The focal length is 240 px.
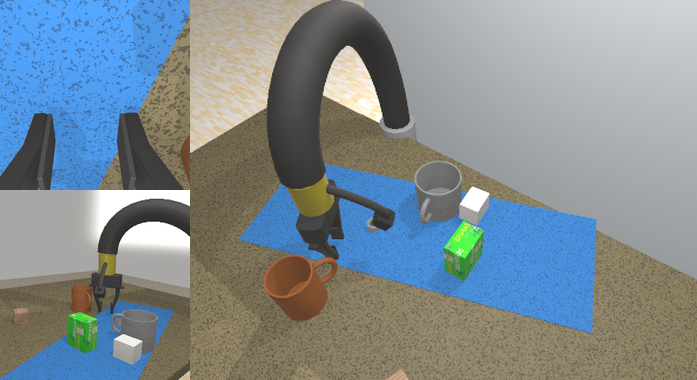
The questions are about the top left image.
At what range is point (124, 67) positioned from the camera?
0.122 m

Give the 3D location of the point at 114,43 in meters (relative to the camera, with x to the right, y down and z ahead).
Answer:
(0.009, -0.024, 0.113)

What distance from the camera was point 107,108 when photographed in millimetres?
140

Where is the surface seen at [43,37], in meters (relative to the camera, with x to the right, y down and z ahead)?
(-0.024, -0.027, 0.110)

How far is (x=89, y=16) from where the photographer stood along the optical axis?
10.4 centimetres

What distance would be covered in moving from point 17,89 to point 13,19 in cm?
4.0

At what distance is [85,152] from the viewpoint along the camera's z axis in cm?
16.7

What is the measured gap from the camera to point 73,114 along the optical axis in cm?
14.3

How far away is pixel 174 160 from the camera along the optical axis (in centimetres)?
17.5

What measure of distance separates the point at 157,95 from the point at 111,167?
73mm

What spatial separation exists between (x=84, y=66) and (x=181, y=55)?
4.7 cm

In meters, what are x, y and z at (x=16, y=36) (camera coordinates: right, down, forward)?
(-0.036, -0.027, 0.110)

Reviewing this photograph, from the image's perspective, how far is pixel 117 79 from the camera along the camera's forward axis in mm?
127

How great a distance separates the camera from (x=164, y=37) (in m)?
0.112

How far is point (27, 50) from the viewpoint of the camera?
0.115 m
